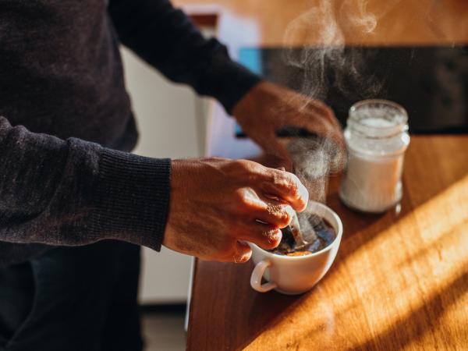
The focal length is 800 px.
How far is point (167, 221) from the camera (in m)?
0.690
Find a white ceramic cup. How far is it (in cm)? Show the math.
Position in the image: (296, 265)
Edge pixels: (257, 290), (342, 227)
Size in the image = √((342 − 257)² + (290 − 227)²) = 106 px
Actual size ≈ 9.8 cm
Depth = focal length × actual size / size in the image = 800 × 9.8 / 106 = 74.0 cm
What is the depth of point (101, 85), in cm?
88.4
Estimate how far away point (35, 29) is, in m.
0.789
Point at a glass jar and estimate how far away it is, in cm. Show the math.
Position in the image: (374, 155)
Edge pixels: (368, 211), (381, 100)
Size in the image = √((381 − 368)² + (211 − 100)²) = 112 px
Actual size ≈ 11.7 cm
Depth = focal length × actual size / size in the image = 800 × 11.7 / 112 = 83.6 cm
